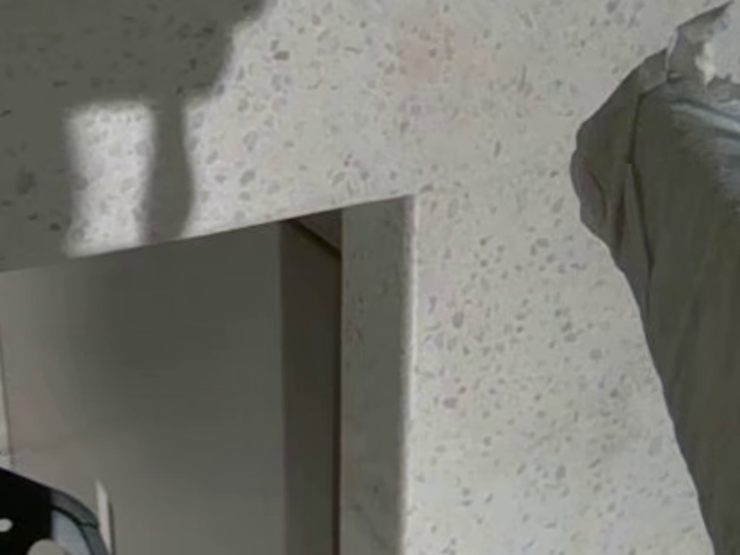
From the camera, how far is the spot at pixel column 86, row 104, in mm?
268
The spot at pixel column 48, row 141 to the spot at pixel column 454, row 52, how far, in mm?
112
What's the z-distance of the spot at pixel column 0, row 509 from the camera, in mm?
372
